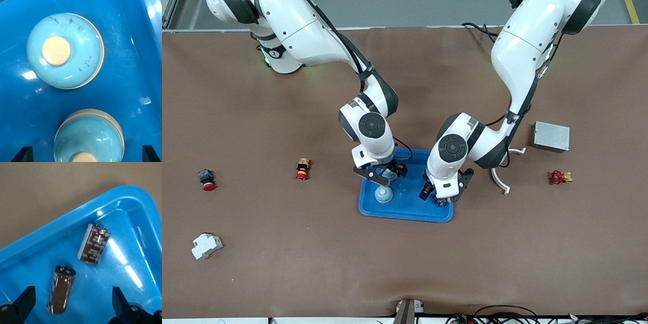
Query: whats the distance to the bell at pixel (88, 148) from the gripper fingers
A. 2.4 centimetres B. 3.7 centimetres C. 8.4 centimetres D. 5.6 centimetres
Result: A.
